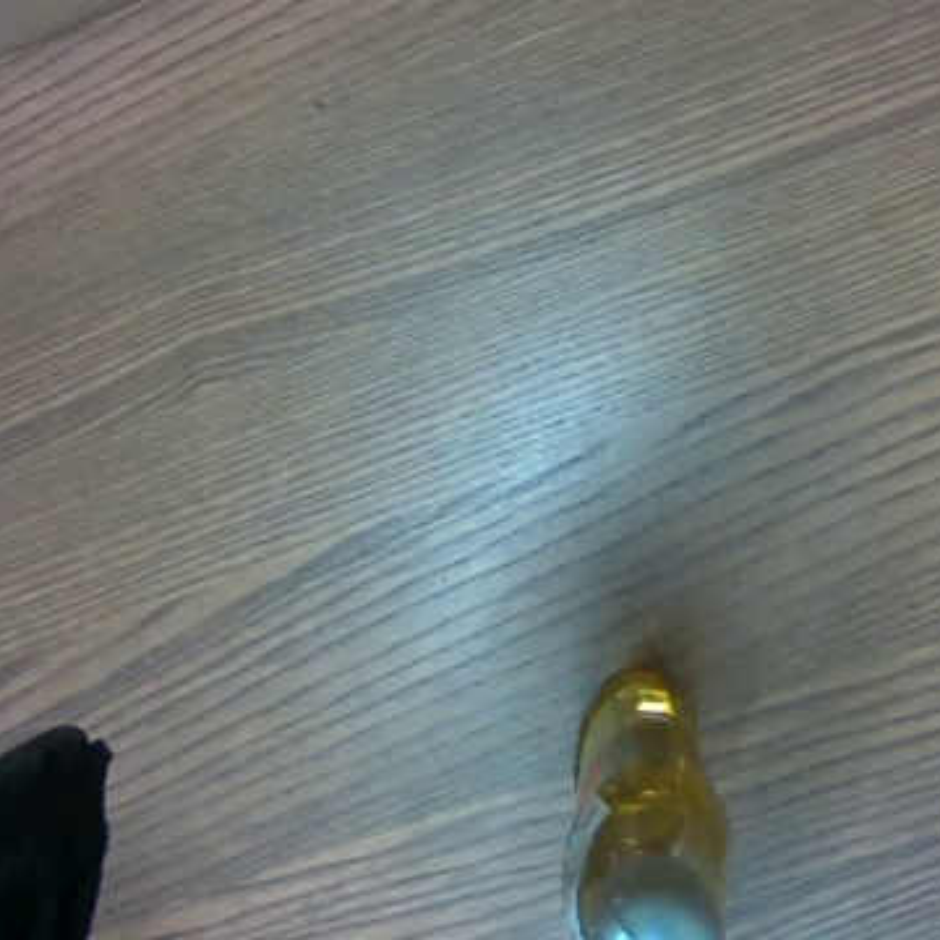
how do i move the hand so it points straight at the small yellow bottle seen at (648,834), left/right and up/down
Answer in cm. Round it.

right: 2, down: 9

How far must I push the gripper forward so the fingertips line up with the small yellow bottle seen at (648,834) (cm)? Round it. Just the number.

7

